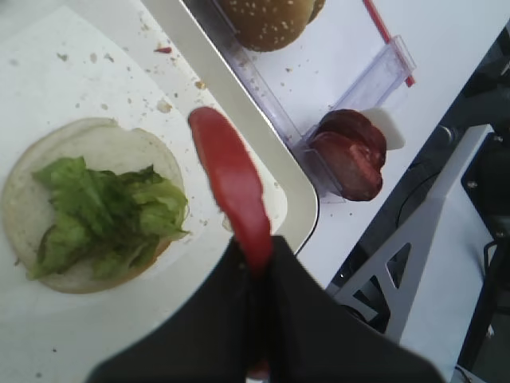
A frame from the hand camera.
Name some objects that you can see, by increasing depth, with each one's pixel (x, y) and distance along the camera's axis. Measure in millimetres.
- bread bun half: [27, 211]; 190 mm
- green lettuce: [118, 221]; 191 mm
- white tray: [62, 63]; 214 mm
- sesame burger bun: [260, 25]; 226 mm
- red meat slice: [348, 159]; 253 mm
- red meat slice: [352, 124]; 266 mm
- red stick: [372, 11]; 356 mm
- clear plastic holder: [393, 64]; 365 mm

